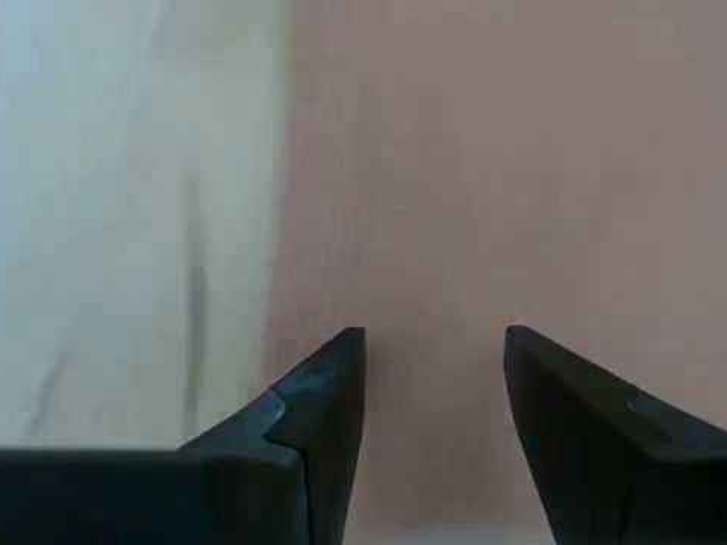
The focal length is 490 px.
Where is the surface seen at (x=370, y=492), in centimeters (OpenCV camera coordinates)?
(0.2, 5.4, 11.9)

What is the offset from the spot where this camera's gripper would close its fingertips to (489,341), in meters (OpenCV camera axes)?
(0.015, -0.001, 0.015)

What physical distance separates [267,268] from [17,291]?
0.058 metres

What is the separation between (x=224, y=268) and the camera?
0.122 metres

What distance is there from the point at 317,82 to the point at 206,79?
0.027 metres

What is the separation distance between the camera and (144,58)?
0.124 meters

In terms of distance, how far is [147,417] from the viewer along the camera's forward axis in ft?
0.389

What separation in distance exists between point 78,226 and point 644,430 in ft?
0.408

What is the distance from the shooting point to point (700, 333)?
125 millimetres

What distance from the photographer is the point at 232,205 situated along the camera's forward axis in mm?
123

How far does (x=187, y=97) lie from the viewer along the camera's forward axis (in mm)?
124

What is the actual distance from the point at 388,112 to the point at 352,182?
2.1 centimetres

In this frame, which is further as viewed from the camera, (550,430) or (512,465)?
(512,465)

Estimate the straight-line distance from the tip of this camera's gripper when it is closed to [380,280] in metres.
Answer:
0.026

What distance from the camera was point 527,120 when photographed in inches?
5.01

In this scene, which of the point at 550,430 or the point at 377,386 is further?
the point at 377,386

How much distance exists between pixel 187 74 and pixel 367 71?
4.5 centimetres

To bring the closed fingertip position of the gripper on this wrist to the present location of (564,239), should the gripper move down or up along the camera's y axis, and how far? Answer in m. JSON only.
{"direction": "up", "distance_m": 0.027}

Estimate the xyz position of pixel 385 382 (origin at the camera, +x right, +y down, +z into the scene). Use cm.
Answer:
(0.6, 2.7, 12.1)

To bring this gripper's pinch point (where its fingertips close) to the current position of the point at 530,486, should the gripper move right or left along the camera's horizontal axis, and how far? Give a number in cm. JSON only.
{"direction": "right", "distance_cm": 2.5}

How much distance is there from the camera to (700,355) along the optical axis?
125 mm

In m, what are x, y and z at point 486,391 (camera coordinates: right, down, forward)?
(0.031, 0.030, 0.122)

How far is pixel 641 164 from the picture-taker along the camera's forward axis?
128mm

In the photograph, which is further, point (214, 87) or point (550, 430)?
point (214, 87)

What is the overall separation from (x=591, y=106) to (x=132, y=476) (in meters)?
0.135
